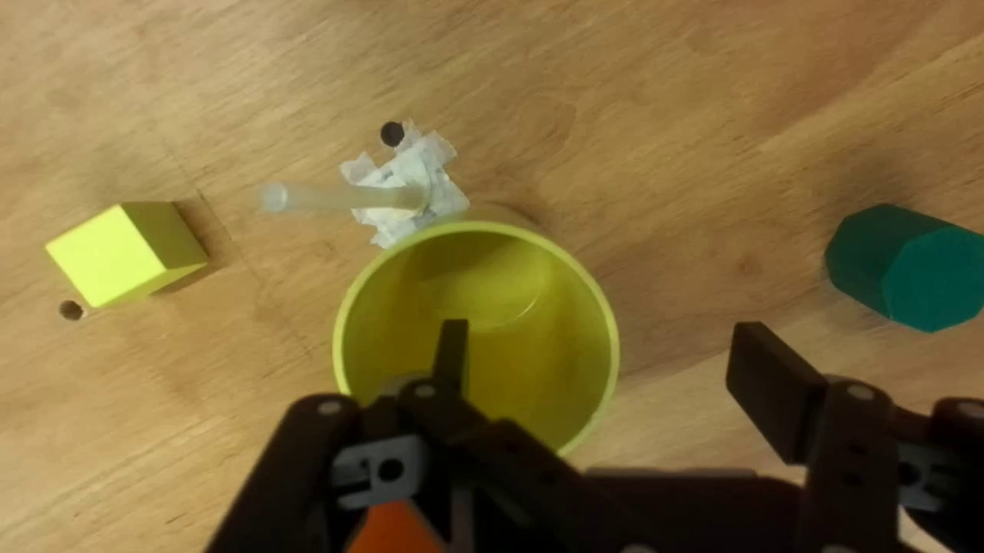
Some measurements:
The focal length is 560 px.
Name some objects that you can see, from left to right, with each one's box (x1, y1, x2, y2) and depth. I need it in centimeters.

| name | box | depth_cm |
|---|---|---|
| yellow block | [46, 202, 208, 307] | 20.3 |
| translucent plastic tube | [261, 182, 426, 212] | 12.8 |
| yellow cup | [333, 207, 620, 454] | 20.8 |
| green hexagonal block | [826, 204, 984, 333] | 19.1 |

